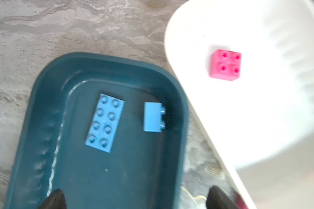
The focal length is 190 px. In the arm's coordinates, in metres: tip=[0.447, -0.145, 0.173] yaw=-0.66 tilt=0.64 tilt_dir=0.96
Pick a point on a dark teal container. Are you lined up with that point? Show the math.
Dark teal container: pixel (127, 173)
Where the gripper would land, going straight down: (137, 154)
Offset right in the picture ≈ -0.012 m
Offset up in the picture ≈ -0.022 m
Picture right, in the arm's axes = (cos(yaw), sin(yaw)) = (cos(-0.66), sin(-0.66)) = (0.790, -0.613)
Picture up, in the arm's axes = (-sin(yaw), cos(yaw)) = (0.613, 0.790)
Move = offset right · picture right + offset up · picture up = -0.012 · (0.790, -0.613) + (-0.022) · (0.613, 0.790) = (-0.023, -0.010) m
New position = tip + move = (0.447, -0.145) + (-0.023, -0.010) = (0.424, -0.155) m
Distance to move = √((-0.023)² + (-0.010)²) = 0.025 m
Lined up (within 0.02 m)? 0.025 ≥ 0.02, so no
